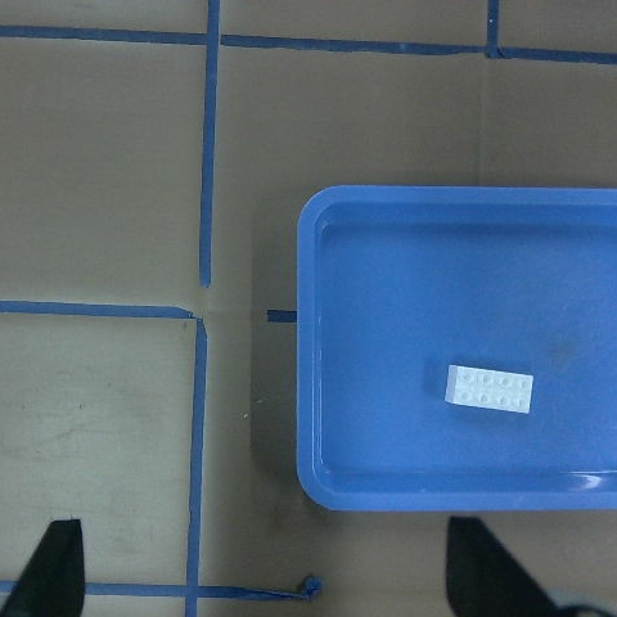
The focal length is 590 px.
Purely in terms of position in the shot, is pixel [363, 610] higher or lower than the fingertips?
Pixel [363, 610] is lower in the shot.
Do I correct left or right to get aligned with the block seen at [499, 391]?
Going by the photo, right.
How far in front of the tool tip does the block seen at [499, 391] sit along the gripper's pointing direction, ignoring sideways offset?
Estimated 33.4 centimeters.
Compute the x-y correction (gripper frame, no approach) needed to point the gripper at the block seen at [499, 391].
It's 22.0 centimeters right and 4.6 centimeters down.
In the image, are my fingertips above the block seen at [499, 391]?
No.
